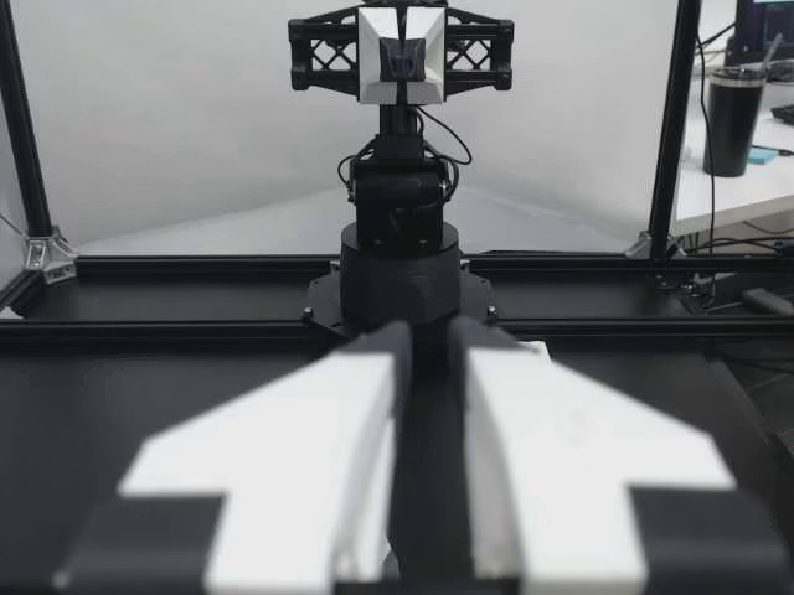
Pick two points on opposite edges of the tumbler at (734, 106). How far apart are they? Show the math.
Actual size: about 16.6 cm
Endpoints: (724, 178), (740, 66)
Size in pixels = sqrt((740 - 724)^2 + (178 - 66)^2) = 113 px
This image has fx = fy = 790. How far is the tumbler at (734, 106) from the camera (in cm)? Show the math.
Distance from the camera = focal length * actual size / size in pixels = 790 * 16.6 / 113 = 116.1 cm
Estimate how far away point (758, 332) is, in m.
0.773
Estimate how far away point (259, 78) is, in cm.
92.2
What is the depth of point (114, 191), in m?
0.947
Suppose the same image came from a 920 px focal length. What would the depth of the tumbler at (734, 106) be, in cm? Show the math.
Distance from the camera = focal length * actual size / size in pixels = 920 * 16.6 / 113 = 135.2 cm
